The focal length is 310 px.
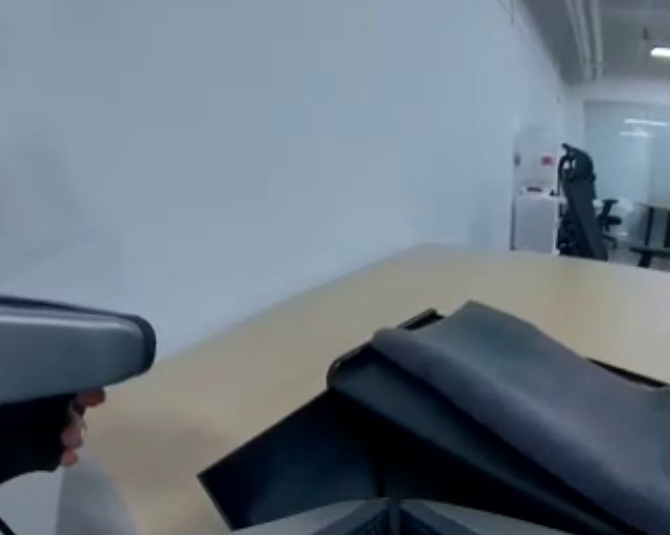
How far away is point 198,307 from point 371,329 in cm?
31.6

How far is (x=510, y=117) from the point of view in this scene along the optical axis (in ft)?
5.862

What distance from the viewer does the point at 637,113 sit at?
3018 millimetres

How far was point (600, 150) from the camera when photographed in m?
3.468

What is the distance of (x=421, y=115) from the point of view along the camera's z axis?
104.6 centimetres

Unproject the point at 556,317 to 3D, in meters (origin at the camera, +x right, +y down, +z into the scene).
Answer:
(0.341, 0.065, 0.408)

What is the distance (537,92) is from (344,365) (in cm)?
311.9

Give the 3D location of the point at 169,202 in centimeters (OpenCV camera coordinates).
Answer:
(-27.4, -11.3, 52.2)

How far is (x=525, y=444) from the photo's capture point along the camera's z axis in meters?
0.121

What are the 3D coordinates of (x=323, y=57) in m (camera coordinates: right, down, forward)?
(-0.043, -0.504, 0.727)

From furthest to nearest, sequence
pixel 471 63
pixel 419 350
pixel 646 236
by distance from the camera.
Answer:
pixel 646 236, pixel 471 63, pixel 419 350

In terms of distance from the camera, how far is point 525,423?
12.7cm

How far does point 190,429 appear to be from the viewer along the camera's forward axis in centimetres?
30.0

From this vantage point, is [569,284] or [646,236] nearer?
[569,284]

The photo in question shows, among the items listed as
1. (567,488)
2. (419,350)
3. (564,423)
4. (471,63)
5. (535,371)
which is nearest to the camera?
(567,488)

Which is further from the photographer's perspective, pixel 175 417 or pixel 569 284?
pixel 569 284

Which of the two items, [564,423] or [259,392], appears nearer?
[564,423]

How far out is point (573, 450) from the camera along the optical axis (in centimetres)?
10.1

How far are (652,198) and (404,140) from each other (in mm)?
4538

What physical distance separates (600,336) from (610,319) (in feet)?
0.247

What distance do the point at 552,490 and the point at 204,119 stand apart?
2.196 feet

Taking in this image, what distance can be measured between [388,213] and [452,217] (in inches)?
18.76

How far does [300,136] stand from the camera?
70.3 centimetres
